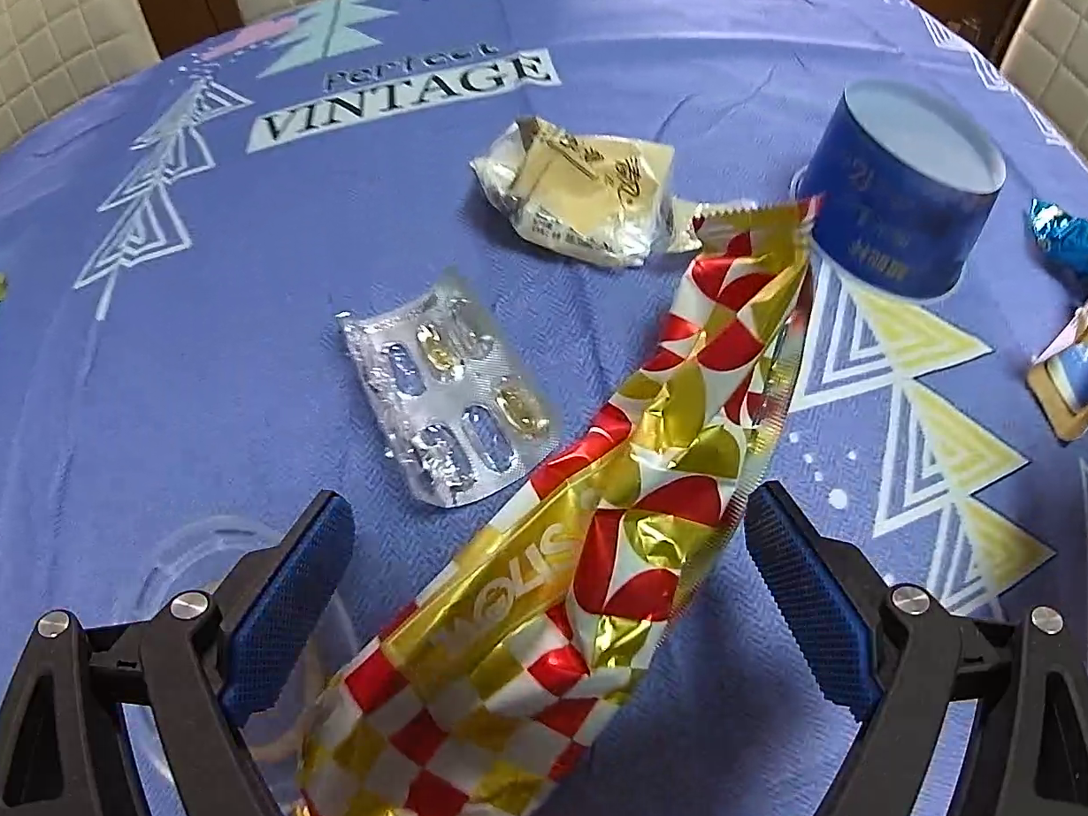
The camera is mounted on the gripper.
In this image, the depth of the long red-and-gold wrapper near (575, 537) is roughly 0.114 m.
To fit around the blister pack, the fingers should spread 0.047 m.
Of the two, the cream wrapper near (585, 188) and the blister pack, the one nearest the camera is the blister pack.
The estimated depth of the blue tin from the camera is 0.148 m.
